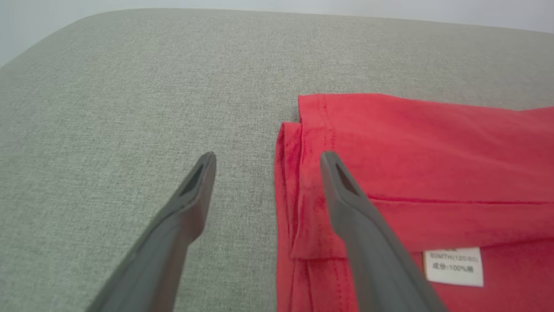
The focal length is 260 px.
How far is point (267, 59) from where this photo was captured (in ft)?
0.810

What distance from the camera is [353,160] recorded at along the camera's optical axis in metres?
0.150

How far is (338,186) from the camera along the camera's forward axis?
92 mm

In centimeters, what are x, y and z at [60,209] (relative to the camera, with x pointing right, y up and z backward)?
(-12.2, -3.1, -13.9)

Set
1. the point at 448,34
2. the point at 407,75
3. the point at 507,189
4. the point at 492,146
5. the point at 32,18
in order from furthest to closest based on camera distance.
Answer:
1. the point at 32,18
2. the point at 448,34
3. the point at 407,75
4. the point at 492,146
5. the point at 507,189

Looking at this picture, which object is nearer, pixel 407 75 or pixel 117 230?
pixel 117 230

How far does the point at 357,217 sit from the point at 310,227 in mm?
52

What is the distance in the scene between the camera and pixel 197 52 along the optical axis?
0.256 metres

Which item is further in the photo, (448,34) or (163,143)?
(448,34)

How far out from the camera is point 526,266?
0.128m

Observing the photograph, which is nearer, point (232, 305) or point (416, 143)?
point (232, 305)

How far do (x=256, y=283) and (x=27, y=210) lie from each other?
0.136 metres

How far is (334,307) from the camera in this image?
110 mm

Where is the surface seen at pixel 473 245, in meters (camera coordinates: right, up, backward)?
(0.097, -0.044, -0.130)

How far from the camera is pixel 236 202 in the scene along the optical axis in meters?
0.147

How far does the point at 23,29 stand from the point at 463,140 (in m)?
0.879

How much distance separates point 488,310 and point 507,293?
0.049ft

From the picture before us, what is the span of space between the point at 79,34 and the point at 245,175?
0.315 metres

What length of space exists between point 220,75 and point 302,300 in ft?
0.604

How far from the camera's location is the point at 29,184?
0.486 ft

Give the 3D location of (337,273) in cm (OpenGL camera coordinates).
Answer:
(2.8, -5.3, -11.9)

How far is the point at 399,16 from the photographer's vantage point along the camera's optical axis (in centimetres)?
54.9

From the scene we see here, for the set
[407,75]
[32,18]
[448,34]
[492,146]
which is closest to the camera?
[492,146]
